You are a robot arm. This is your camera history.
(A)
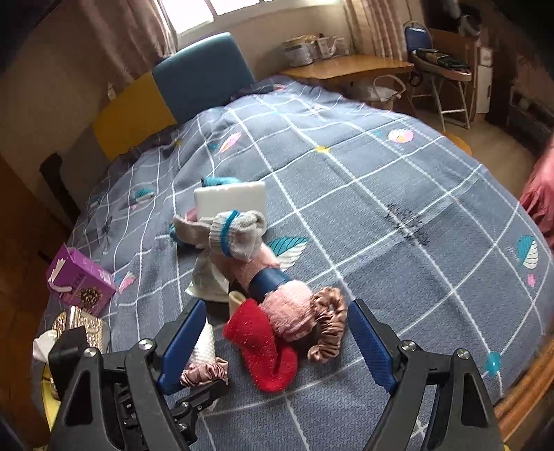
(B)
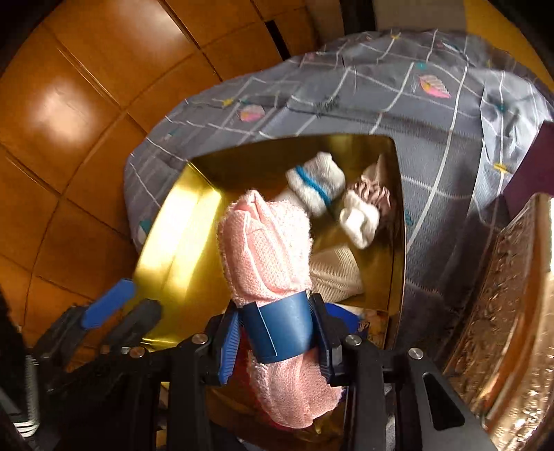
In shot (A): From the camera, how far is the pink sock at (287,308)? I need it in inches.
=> 7.5
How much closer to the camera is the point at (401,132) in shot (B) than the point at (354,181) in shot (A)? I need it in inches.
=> 3.3
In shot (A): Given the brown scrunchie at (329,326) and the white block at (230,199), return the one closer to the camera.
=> brown scrunchie
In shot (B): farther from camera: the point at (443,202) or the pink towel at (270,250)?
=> point at (443,202)
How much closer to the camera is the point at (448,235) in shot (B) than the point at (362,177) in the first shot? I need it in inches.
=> 5.9
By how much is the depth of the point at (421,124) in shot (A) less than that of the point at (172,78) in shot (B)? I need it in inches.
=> 8.9
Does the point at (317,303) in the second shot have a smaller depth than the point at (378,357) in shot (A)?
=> No.
